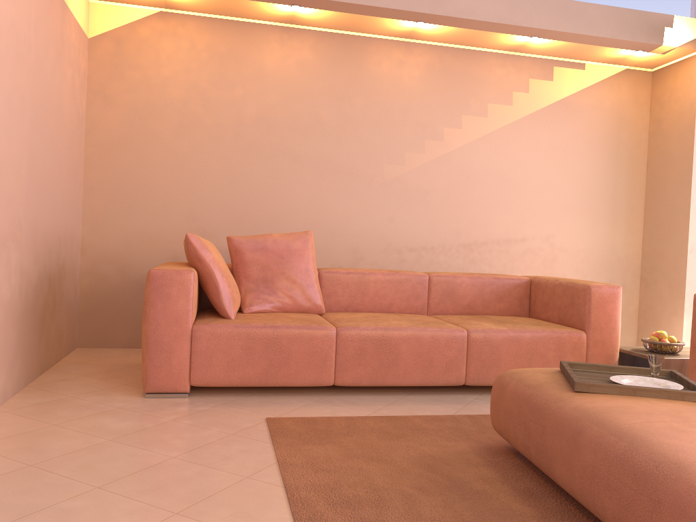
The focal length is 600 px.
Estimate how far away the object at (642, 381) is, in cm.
218.0
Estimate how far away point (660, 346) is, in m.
3.584
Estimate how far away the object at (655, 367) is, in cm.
233.7
